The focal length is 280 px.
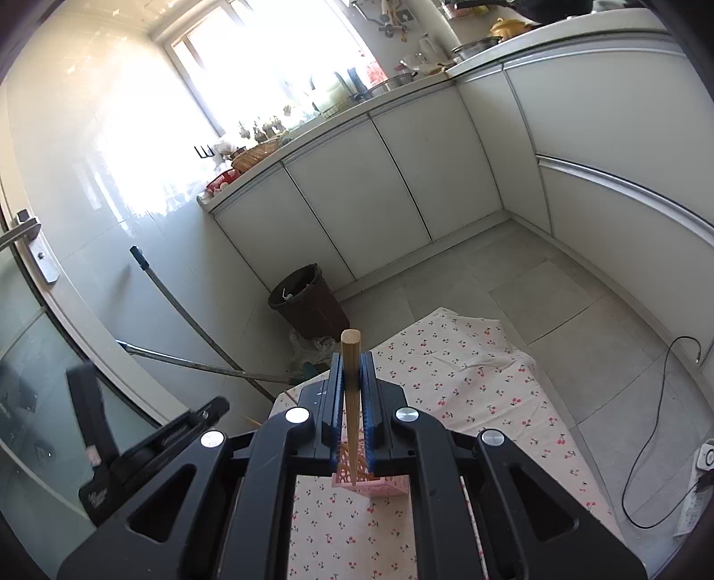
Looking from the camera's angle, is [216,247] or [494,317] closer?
[494,317]

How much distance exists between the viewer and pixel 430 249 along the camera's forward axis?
1.259 metres

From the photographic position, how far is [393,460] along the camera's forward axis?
67mm

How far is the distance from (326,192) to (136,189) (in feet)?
2.508

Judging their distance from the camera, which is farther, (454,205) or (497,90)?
(454,205)

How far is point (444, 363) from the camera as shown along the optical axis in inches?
19.25

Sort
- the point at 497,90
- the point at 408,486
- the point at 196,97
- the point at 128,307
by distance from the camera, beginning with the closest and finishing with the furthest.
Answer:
1. the point at 408,486
2. the point at 128,307
3. the point at 497,90
4. the point at 196,97

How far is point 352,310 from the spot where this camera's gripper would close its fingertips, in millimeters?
1178

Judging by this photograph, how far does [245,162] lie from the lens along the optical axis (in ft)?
3.574

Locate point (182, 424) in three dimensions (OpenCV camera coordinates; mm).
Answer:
(-119, 91, 150)

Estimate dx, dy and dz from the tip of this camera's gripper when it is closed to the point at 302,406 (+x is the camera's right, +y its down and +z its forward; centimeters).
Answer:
(-1.9, 0.3, -3.8)

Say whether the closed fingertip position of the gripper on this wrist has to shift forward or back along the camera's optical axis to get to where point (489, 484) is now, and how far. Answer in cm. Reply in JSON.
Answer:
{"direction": "back", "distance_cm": 7.6}

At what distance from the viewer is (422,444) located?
67 mm

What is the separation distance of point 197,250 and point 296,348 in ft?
1.899

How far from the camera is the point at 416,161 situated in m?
1.030

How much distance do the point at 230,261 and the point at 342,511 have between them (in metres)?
1.058

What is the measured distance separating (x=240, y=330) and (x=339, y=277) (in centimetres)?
53.6

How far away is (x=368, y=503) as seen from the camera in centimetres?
34.4

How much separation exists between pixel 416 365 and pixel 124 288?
0.752 metres

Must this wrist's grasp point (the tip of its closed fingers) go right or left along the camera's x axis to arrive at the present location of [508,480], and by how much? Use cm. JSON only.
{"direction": "right", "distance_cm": 3.9}

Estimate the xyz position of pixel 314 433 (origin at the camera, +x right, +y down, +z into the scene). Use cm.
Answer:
(-1.2, 4.3, 7.7)

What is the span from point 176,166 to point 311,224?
702 millimetres

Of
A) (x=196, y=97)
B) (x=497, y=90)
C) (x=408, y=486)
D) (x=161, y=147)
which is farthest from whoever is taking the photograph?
(x=196, y=97)

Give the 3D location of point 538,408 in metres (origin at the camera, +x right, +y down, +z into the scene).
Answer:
(0.285, 0.174, 0.324)

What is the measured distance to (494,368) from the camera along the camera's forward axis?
42.8cm

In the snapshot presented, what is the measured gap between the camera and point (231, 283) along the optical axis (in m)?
1.062

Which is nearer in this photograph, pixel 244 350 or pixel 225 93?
pixel 244 350
